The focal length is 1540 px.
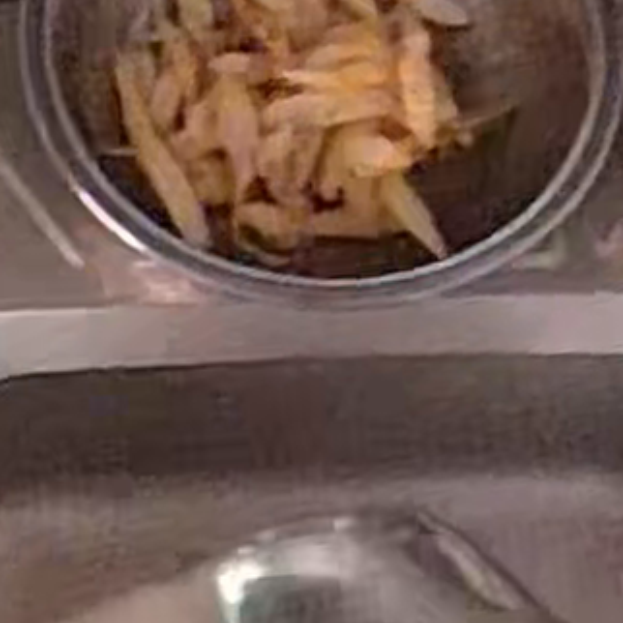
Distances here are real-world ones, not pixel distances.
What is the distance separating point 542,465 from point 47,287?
0.30 metres

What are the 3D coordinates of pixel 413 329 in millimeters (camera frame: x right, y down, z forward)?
(46, 8, 703)

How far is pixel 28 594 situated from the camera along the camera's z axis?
757 millimetres

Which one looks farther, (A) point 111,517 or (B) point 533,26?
(A) point 111,517

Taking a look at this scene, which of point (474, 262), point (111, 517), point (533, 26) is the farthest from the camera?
point (111, 517)

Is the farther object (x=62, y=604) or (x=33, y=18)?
(x=62, y=604)

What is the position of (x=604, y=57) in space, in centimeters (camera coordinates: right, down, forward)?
(12.1, -10.5, 63.2)

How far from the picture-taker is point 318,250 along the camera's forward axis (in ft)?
2.08

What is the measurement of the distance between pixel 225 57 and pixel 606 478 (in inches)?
12.23

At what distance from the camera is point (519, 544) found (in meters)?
0.82

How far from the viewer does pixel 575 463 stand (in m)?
0.82

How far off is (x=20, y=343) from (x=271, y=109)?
14.8 cm

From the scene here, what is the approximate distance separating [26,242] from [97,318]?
45 millimetres

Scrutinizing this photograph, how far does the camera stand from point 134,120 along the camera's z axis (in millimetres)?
651

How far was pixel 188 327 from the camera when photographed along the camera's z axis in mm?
674

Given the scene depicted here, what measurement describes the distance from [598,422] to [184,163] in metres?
0.29

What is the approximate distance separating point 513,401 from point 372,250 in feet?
0.78

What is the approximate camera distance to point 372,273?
63.2 cm

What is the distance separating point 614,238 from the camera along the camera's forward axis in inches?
26.68

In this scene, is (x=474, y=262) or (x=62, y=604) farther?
(x=62, y=604)

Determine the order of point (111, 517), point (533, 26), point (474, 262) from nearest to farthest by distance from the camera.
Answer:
point (474, 262) → point (533, 26) → point (111, 517)

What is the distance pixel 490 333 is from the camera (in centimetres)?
69.9

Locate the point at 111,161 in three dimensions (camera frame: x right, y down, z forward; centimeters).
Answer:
(-8.5, -6.4, 64.8)
